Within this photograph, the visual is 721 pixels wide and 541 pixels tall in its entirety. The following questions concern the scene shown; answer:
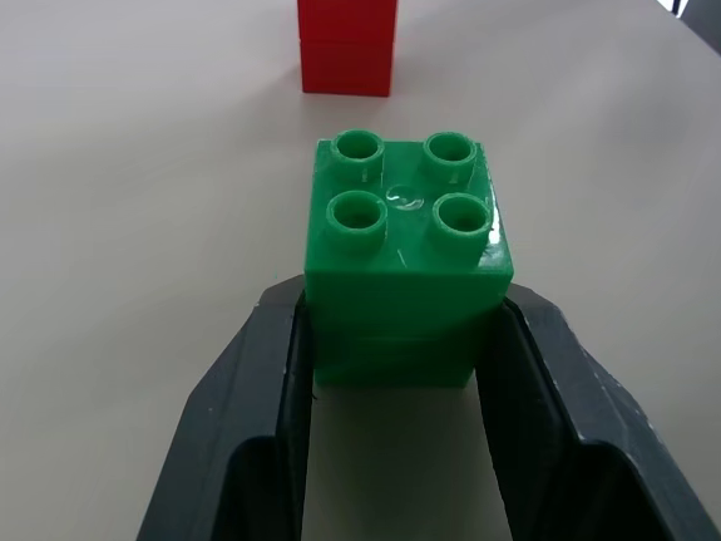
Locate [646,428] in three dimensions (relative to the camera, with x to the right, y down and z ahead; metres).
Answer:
(0.036, 0.020, 0.063)

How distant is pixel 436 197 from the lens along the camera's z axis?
0.286 ft

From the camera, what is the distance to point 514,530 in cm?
7.3

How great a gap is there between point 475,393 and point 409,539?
2.8 cm

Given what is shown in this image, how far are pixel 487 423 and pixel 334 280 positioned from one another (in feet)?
0.121

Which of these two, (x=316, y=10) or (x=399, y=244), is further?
(x=316, y=10)

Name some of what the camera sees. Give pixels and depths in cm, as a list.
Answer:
- green cube (406, 259): 7.7 cm
- red cube (346, 25): 16.7 cm

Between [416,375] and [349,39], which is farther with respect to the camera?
[349,39]

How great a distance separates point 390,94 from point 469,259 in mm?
129

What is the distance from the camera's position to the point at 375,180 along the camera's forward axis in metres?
0.090

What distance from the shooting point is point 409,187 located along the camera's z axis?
0.089m

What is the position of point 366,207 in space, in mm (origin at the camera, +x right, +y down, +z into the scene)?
(1, -10, 82)

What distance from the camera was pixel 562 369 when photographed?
67 millimetres

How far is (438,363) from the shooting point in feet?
0.309

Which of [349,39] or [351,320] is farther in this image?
[349,39]

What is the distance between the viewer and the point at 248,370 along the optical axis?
0.219 ft

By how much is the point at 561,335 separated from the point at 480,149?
41 mm

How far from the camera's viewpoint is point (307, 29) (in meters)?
0.169
